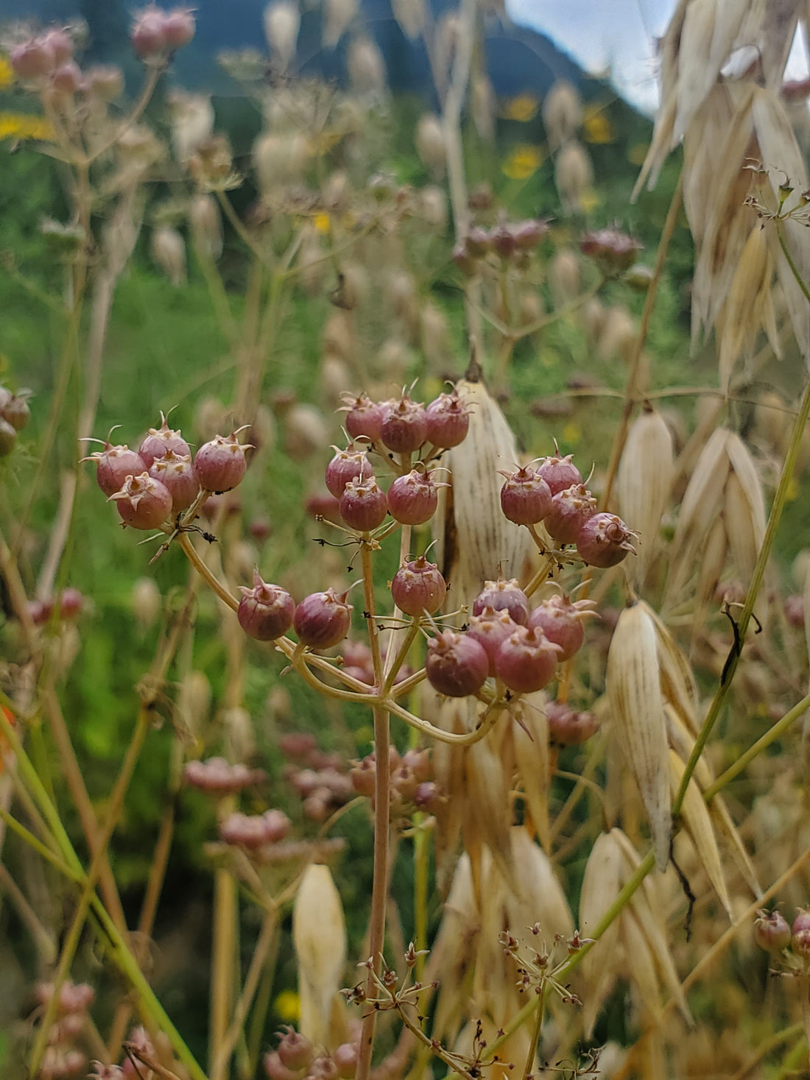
The object referred to as the cluster of pink seeds located at column 506, row 642 is roughly 0.012 m long.
Going straight from the cluster of pink seeds located at column 506, row 642 to the dried oat husk located at column 641, row 718 covers 0.027 m.
Of the cluster of pink seeds located at column 506, row 642 and the dried oat husk located at column 641, row 718, the more remote from the camera is the dried oat husk.
The longest visible dimension of the dried oat husk located at column 641, row 718 is 0.023 m.
